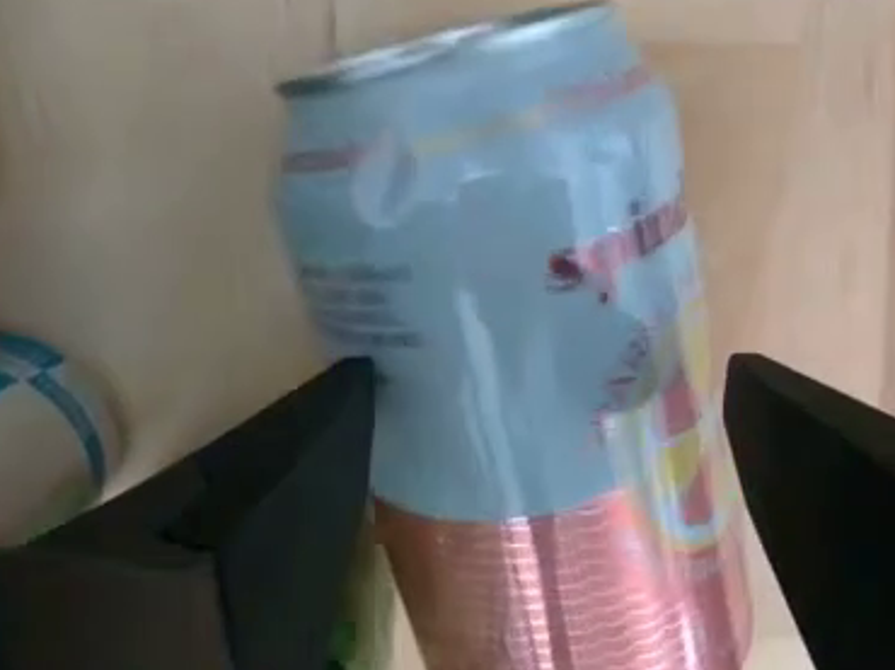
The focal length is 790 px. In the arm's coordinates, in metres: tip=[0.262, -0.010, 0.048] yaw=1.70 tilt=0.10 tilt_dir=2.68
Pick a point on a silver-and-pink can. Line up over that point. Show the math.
Silver-and-pink can: at (487, 228)
Where the gripper would land: (562, 383)
Offset right in the picture ≈ -0.010 m
Offset up in the picture ≈ 0.023 m
Picture right, in the arm's axes = (cos(yaw), sin(yaw)) = (cos(1.70), sin(1.70)) = (-0.129, 0.992)
Picture up, in the arm's axes = (-sin(yaw), cos(yaw)) = (-0.992, -0.129)
Move = offset right · picture right + offset up · picture up = -0.010 · (-0.129, 0.992) + 0.023 · (-0.992, -0.129) = (-0.022, -0.013) m
New position = tip + move = (0.262, -0.010) + (-0.022, -0.013) = (0.240, -0.023) m
Distance to move = √((-0.022)² + (-0.013)²) = 0.026 m
Lined up before the move (within 0.02 m)? 0.026 ≥ 0.02, so no
